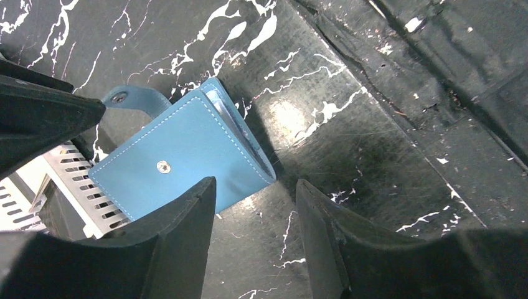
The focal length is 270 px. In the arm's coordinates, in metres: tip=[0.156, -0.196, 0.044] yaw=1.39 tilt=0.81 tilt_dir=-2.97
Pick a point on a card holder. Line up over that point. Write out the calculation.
Card holder: at (197, 143)
Going straight down, the gripper lands at: (262, 179)
Error right in the image ≈ -0.034 m
Error up in the image ≈ 0.022 m
Image right, in the arm's axes = (cos(yaw), sin(yaw)) = (cos(1.39), sin(1.39)) = (0.180, 0.984)
Image up, in the arm's axes = (-sin(yaw), cos(yaw)) = (-0.984, 0.180)
Move = error right · image right + error up · image up = -0.034 · (0.180, 0.984) + 0.022 · (-0.984, 0.180) = (-0.028, -0.029) m
Goal = tip + move = (0.156, -0.196) + (-0.028, -0.029) = (0.128, -0.225) m
Length of the move = √((-0.028)² + (-0.029)²) = 0.040 m
Lined up to begin with (within 0.02 m)? 0.040 ≥ 0.02, so no
